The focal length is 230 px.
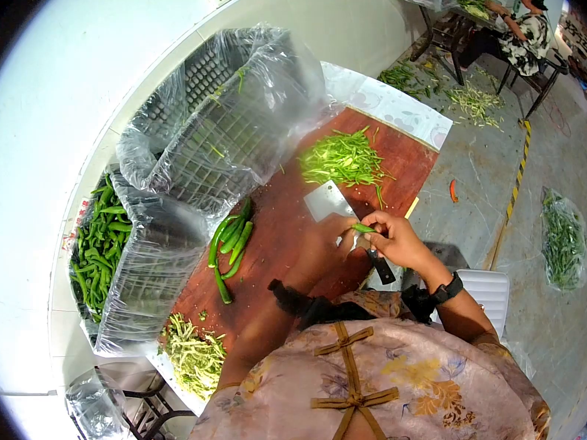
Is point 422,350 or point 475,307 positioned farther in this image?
point 475,307

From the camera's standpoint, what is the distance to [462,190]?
1.091m

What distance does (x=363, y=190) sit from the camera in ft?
1.758

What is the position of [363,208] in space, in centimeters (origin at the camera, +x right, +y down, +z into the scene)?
(16.8, -2.8, 53.1)

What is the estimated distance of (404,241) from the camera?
12.22 inches

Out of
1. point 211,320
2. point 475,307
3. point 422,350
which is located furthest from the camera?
point 211,320

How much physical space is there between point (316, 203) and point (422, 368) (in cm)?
44.0

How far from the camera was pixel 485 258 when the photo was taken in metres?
0.954

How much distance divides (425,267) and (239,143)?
487mm

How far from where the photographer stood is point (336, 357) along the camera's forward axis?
0.801 feet

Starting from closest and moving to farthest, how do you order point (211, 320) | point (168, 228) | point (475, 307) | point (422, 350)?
point (422, 350) → point (475, 307) → point (168, 228) → point (211, 320)

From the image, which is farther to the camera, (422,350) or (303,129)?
(303,129)

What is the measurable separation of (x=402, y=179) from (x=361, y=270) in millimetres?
247

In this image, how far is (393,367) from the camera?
18.3 centimetres

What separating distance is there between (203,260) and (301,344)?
1.384 feet

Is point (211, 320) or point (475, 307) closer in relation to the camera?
point (475, 307)

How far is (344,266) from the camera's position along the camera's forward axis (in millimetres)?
505

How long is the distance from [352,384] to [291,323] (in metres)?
0.166

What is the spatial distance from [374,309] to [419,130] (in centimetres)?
49.9

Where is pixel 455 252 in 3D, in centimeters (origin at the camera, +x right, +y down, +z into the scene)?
(89.6, 16.9, 102.0)

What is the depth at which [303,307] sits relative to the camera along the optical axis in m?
0.349

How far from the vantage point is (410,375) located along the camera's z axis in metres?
0.166

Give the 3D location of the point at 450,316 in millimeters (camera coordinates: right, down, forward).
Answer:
(247, 151, 274)
